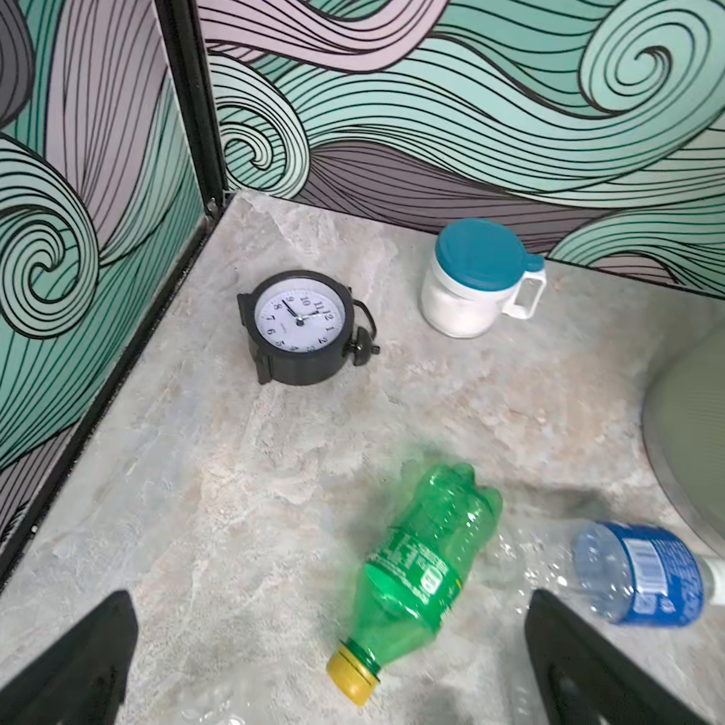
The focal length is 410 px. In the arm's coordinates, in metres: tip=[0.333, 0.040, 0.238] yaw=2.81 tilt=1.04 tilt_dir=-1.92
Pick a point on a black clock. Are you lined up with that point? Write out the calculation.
Black clock: pixel (296, 313)
Where the gripper would land if lowered vertically: (314, 637)
Offset right in the image ≈ -0.021 m
Offset up in the image ≈ 0.246 m
Image right, in the arm's axes = (cos(yaw), sin(yaw)) = (cos(2.81), sin(2.81)) = (-0.946, 0.326)
Image up, in the arm's axes = (-sin(yaw), cos(yaw)) = (-0.326, -0.946)
Move = offset right · image right + offset up · image up = -0.021 · (-0.946, 0.326) + 0.246 · (-0.326, -0.946) = (-0.060, -0.240) m
Target = tip + move = (0.333, 0.040) + (-0.060, -0.240) = (0.273, -0.200) m
Distance to move = √((-0.060)² + (-0.240)²) = 0.247 m
Lined up (within 0.02 m)? 0.247 ≥ 0.02, so no
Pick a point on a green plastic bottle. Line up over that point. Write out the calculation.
Green plastic bottle: pixel (413, 575)
Where the gripper would land if lowered vertically: (314, 637)
Offset right in the image ≈ 0.061 m
Offset up in the image ≈ 0.029 m
Image right, in the arm's axes = (cos(yaw), sin(yaw)) = (cos(2.81), sin(2.81)) = (-0.946, 0.326)
Image up, in the arm's axes = (-sin(yaw), cos(yaw)) = (-0.326, -0.946)
Move = offset right · image right + offset up · image up = 0.061 · (-0.946, 0.326) + 0.029 · (-0.326, -0.946) = (-0.067, -0.008) m
Target = tip + move = (0.333, 0.040) + (-0.067, -0.008) = (0.266, 0.032) m
Distance to move = √((-0.067)² + (-0.008)²) = 0.067 m
Already lined up (within 0.02 m)? 0.067 ≥ 0.02, so no
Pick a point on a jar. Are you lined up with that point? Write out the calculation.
Jar: pixel (481, 265)
Where the gripper would land if lowered vertically: (314, 637)
Offset right in the image ≈ 0.145 m
Offset up in the image ≈ 0.266 m
Image right, in the arm's axes = (cos(yaw), sin(yaw)) = (cos(2.81), sin(2.81)) = (-0.946, 0.326)
Image up, in the arm's axes = (-sin(yaw), cos(yaw)) = (-0.326, -0.946)
Move = offset right · image right + offset up · image up = 0.145 · (-0.946, 0.326) + 0.266 · (-0.326, -0.946) = (-0.224, -0.204) m
Target = tip + move = (0.333, 0.040) + (-0.224, -0.204) = (0.109, -0.164) m
Distance to move = √((-0.224)² + (-0.204)²) = 0.303 m
Lined up (within 0.02 m)? 0.303 ≥ 0.02, so no
